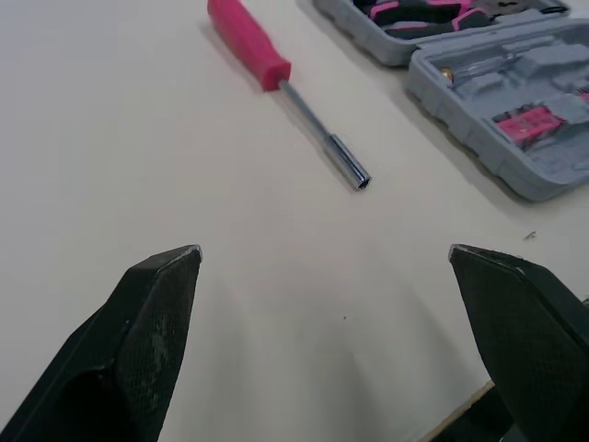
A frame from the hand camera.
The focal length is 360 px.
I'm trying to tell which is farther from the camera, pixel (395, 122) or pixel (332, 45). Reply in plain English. It would be pixel (332, 45).
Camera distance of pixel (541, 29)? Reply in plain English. Close to 26.9 centimeters.
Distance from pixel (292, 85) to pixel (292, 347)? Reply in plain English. About 15.4 centimeters apart.
